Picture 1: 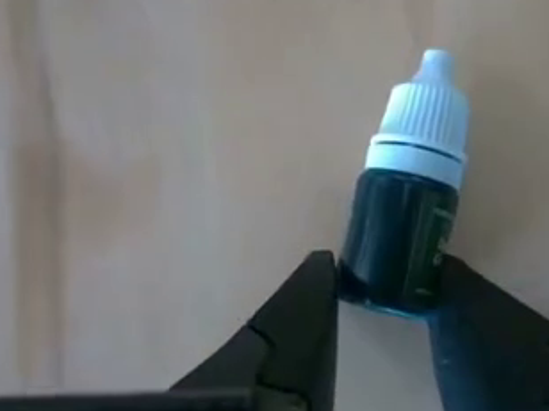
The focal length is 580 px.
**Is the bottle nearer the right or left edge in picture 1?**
Right.

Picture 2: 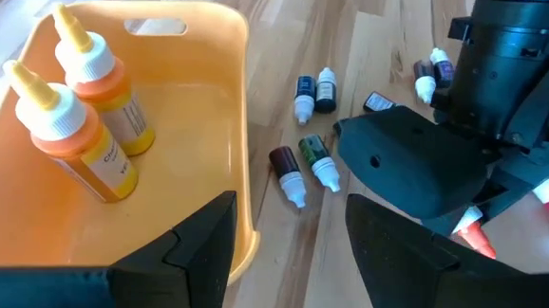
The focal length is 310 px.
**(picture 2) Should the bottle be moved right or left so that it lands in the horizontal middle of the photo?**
Right.

